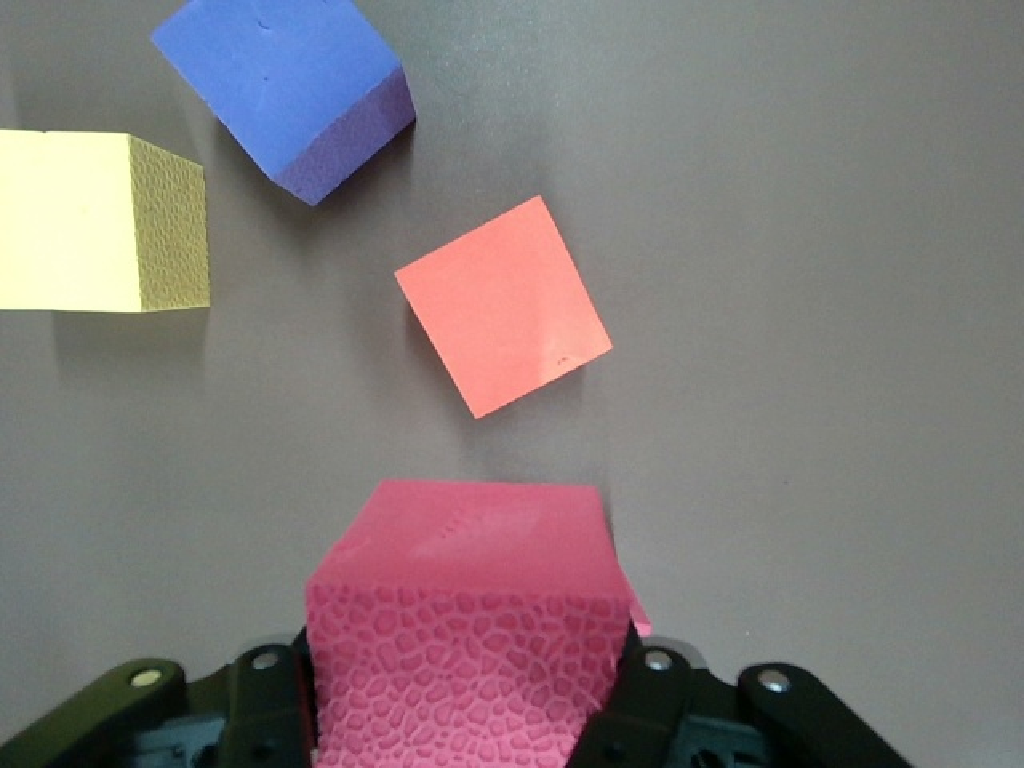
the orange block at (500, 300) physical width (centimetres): 5.8
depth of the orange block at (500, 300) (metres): 0.226
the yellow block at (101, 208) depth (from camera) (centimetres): 21.1
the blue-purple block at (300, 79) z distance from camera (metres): 0.210
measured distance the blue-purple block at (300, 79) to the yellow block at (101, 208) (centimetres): 8.2
